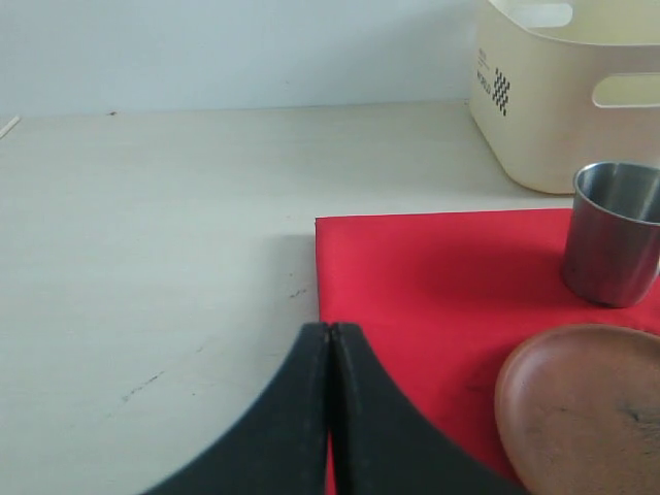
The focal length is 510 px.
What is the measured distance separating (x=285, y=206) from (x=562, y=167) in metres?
0.248

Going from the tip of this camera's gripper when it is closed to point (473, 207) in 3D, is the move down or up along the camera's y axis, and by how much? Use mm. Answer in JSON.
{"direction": "up", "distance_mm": 47}

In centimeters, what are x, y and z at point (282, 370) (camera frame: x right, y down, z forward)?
(-0.8, 2.6, 9.2)

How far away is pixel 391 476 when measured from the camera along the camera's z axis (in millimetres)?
61

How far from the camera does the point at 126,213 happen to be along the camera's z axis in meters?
0.469

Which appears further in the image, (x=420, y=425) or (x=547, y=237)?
(x=547, y=237)

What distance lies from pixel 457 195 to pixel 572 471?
0.888 feet

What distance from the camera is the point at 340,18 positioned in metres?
0.593

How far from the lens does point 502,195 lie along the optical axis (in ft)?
1.563

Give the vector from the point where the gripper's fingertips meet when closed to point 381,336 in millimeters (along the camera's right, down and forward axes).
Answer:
(33, 41, 211)

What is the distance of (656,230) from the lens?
0.992 feet

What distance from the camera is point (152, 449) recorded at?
11.04 inches

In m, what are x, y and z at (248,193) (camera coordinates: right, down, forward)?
(-0.078, -0.030, 0.492)

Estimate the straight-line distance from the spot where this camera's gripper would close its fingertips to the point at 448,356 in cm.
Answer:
21.7

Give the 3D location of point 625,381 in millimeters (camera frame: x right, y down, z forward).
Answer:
(170, 90, 294)

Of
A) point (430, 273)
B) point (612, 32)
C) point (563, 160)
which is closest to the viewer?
point (430, 273)

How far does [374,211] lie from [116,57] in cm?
37.9

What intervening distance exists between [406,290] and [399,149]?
23.5 cm

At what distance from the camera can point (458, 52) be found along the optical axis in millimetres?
624

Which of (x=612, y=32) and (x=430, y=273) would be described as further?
(x=612, y=32)

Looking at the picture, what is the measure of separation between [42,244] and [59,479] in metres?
0.225

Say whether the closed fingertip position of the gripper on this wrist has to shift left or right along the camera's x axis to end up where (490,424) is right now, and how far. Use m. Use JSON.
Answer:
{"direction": "right", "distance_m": 0.087}

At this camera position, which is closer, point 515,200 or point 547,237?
point 547,237

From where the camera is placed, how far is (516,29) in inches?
18.22

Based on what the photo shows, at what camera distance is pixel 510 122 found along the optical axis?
1.642 feet

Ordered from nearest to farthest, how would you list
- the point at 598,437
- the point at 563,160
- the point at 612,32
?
the point at 598,437 < the point at 563,160 < the point at 612,32

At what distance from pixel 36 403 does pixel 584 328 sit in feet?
1.097
